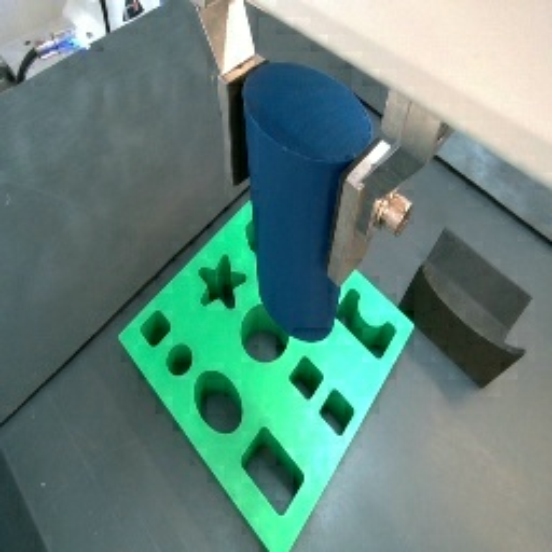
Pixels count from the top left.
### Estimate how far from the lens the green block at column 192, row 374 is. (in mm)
342 mm

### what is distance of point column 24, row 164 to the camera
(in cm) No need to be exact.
35 cm

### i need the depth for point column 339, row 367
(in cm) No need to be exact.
35 cm

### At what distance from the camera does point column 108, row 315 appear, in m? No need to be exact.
0.41 m

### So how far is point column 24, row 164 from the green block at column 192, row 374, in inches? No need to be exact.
9 in

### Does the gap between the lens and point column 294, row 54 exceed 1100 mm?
No

